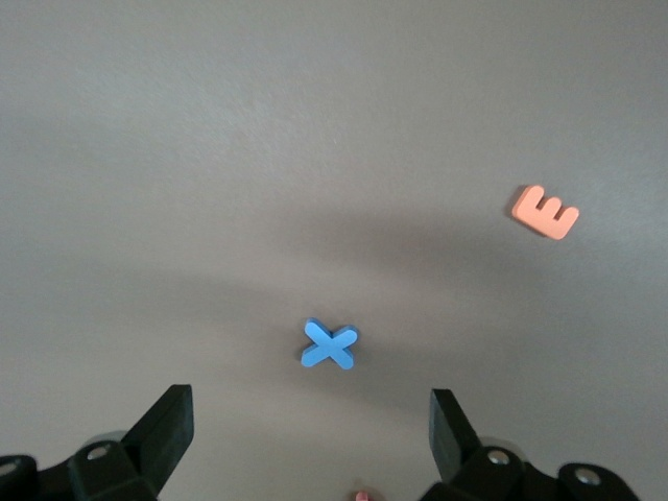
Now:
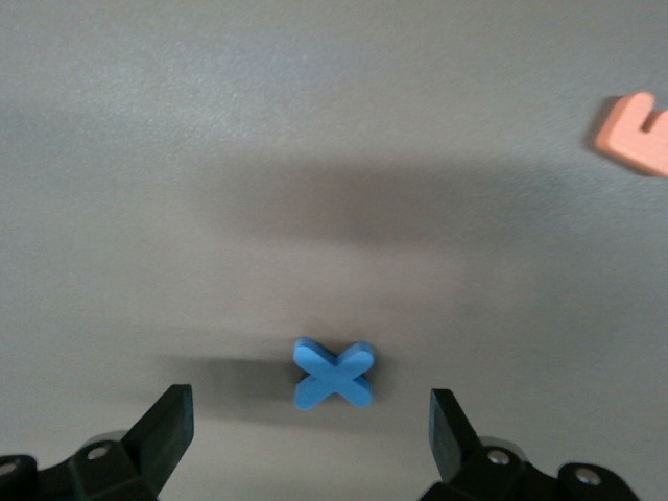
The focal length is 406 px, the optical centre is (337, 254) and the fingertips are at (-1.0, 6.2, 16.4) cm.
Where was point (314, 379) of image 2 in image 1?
[317, 346]
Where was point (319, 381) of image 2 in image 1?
[319, 348]
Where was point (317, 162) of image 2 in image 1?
[336, 205]
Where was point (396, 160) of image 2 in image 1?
[386, 209]
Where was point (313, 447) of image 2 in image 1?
[309, 395]
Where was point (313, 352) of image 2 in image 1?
[318, 328]
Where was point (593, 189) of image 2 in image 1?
[509, 241]
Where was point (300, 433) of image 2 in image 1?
[301, 384]
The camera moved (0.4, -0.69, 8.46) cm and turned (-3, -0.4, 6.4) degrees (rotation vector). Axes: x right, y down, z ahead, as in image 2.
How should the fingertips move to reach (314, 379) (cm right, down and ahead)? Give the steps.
Match in image 1: (317, 346)
Lens distortion: small
With the camera's turn undone = (317, 346) rotated by (3, 0.4, -6.4) degrees = (329, 325)
Shift in y = 325 - 379 = -54 px
Pixels from centre = 325 - 254 = 71 px
Depth = (focal length × move down - pixels from centre × move ahead) / shift = (406 × (-0.69) - 71 × 8.46) / (-54) = (-280.14 - 600.66) / (-54) = -880.8 / (-54) = 16.3 cm
Right of the camera = (x - centre x) × depth / focal length = (314 - 337) × 16.3 / 406 = -0.9 cm
Down from the camera = (y - centre y) × depth / focal length = (379 - 254) × 16.3 / 406 = 5.0 cm
From the fingertips = (right, down, depth) - fingertips = (-0.9, 5.0, 16.3) - (-1.0, 6.2, 16.4) = (0.1, -1.2, -0.1) cm
Is that point where the fingertips would close? maybe
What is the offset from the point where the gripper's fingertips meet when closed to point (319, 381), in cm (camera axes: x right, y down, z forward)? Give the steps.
Match in image 1: (319, 348)
Lens distortion: small
With the camera's turn undone = (319, 348) rotated by (3, 0.4, -6.4) degrees = (331, 327)
Shift in y = 327 - 381 = -54 px
Pixels from centre = 327 - 254 = 73 px
Depth = (focal length × move down - pixels from centre × move ahead) / shift = (406 × (-0.69) - 73 × 8.46) / (-54) = (-280.14 - 617.58) / (-54) = -897.72 / (-54) = 16.6 cm
Right of the camera = (x - centre x) × depth / focal length = (319 - 337) × 16.6 / 406 = -0.7 cm
Down from the camera = (y - centre y) × depth / focal length = (381 - 254) × 16.6 / 406 = 5.2 cm
From the fingertips = (right, down, depth) - fingertips = (-0.7, 5.2, 16.6) - (-1.0, 6.2, 16.4) = (0.3, -1.0, 0.2) cm
Is that point where the fingertips would close? maybe
